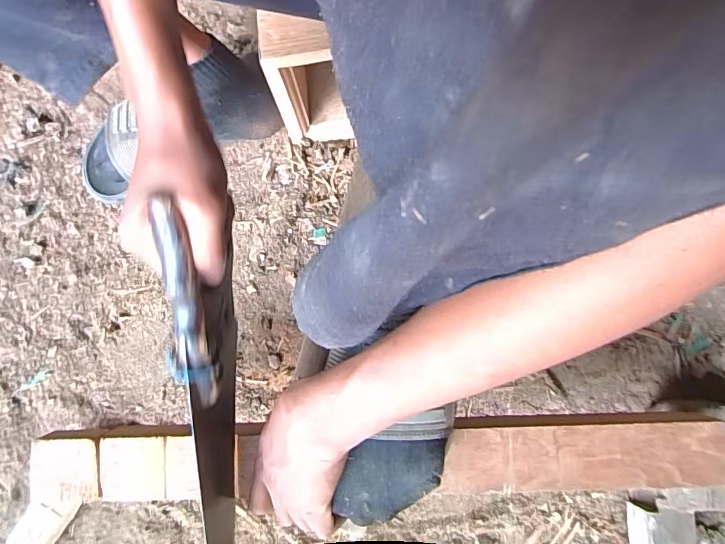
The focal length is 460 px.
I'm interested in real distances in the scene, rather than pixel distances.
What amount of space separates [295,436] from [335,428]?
30mm

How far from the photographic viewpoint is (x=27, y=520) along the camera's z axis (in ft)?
1.456

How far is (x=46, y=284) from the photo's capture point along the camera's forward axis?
1.729ft

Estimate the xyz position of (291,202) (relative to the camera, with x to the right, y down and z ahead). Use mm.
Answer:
(-83, -80, 526)

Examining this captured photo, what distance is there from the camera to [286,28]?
413 millimetres

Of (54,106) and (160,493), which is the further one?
(54,106)

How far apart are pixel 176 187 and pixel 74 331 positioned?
0.361m

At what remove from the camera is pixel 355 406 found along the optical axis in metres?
0.263

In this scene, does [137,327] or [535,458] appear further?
[137,327]

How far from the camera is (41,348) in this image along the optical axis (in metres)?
0.509

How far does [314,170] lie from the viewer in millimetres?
532

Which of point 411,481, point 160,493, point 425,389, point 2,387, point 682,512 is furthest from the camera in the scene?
point 2,387

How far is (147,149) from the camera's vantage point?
271mm

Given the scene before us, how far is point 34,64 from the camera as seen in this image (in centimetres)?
38.1

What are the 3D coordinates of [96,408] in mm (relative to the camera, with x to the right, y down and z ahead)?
(-296, 152, 497)

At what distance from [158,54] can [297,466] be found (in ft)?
0.862

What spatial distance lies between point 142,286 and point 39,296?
0.123 metres

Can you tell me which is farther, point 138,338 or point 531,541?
point 138,338

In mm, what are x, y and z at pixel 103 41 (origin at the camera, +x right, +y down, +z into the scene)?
(-224, -199, 386)

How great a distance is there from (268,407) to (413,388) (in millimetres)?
303

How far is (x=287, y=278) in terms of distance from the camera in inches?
20.54

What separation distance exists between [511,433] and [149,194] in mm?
320

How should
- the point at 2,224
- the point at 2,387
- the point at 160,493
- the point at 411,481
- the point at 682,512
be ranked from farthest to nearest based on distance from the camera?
the point at 2,224 → the point at 2,387 → the point at 682,512 → the point at 160,493 → the point at 411,481
